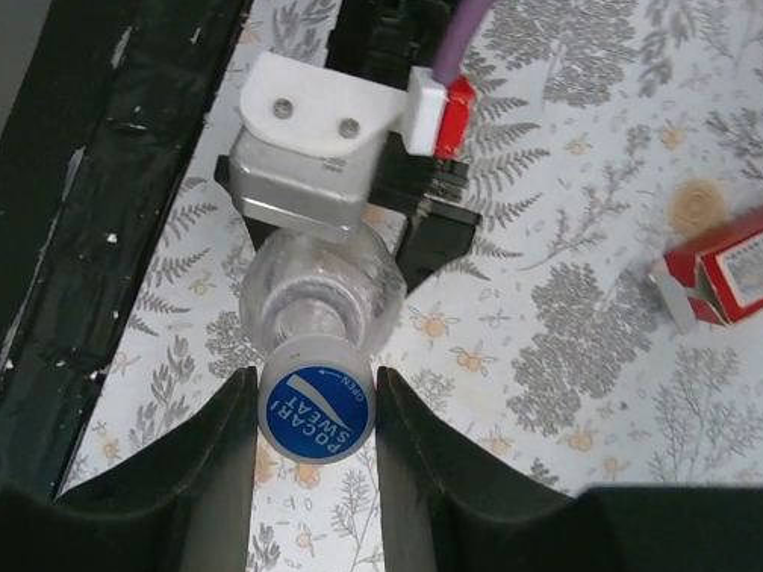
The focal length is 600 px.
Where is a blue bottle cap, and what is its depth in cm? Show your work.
Location: (315, 382)
Opposite edges: (317, 335), (317, 463)
Span in pixels = 463 - 335 = 128 px
Real span ~ 3.1 cm
Depth = focal length * real span / span in pixels = 600 * 3.1 / 128 = 14.5 cm
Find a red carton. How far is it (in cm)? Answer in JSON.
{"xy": [742, 265], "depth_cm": 36.8}
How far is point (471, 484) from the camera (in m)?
0.08
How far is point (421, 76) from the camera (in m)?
0.15
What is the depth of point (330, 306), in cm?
18.2
